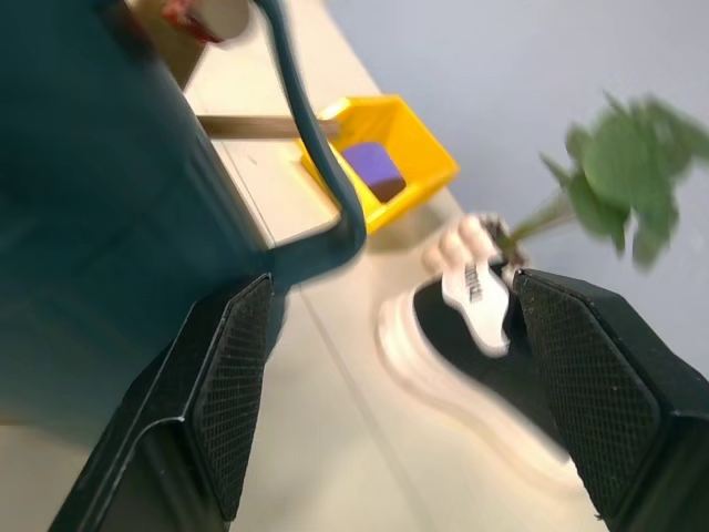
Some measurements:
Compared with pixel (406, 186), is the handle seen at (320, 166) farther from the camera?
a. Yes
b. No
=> b
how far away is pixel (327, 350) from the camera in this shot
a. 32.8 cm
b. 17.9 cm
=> a
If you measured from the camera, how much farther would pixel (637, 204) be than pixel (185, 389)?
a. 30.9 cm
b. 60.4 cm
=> a
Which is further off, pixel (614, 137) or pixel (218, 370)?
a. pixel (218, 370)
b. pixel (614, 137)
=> b
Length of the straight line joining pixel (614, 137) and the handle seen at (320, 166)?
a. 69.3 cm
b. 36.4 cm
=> b
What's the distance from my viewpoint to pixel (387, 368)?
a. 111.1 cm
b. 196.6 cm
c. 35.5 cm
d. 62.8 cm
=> c
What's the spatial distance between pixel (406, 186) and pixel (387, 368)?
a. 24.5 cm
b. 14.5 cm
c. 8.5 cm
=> a
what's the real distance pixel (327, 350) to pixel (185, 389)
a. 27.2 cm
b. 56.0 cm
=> a
